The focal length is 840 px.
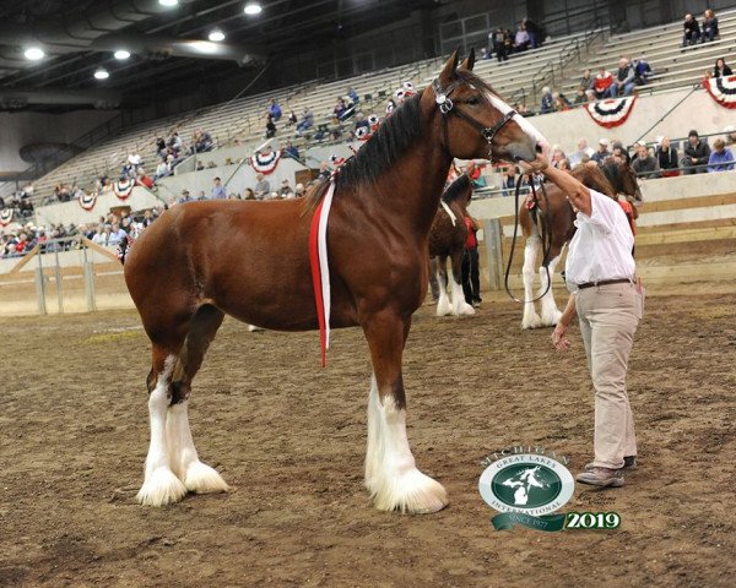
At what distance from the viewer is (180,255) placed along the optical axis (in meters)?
5.07

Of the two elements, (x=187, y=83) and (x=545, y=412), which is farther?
(x=187, y=83)

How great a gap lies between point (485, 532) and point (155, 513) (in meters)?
1.89

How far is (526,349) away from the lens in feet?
30.6

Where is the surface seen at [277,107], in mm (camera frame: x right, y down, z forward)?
(-3900, -8091, 36438)

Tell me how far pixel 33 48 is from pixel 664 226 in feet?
98.5

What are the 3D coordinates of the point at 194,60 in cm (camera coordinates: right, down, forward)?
(-941, -1266, 4566)

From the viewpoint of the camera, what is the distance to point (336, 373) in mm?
8859

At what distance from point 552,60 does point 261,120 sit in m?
15.6

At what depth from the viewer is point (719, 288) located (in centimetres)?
1302

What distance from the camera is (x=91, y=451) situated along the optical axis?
621 centimetres

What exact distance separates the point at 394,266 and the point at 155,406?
67.8 inches

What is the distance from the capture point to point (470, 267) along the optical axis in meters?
14.9

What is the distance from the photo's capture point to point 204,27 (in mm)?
39500

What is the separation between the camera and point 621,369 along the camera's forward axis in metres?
4.47

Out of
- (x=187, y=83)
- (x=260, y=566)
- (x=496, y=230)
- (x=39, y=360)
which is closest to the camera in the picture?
(x=260, y=566)

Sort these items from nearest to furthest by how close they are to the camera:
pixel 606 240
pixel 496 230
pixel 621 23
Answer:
pixel 606 240 → pixel 496 230 → pixel 621 23

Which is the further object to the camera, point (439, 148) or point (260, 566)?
point (439, 148)

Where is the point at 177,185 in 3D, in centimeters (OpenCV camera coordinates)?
(-722, -411, 3191)

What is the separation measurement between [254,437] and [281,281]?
1871mm

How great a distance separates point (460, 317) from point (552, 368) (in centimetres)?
502

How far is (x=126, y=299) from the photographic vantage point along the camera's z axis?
22.3 metres

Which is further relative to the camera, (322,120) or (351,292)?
(322,120)
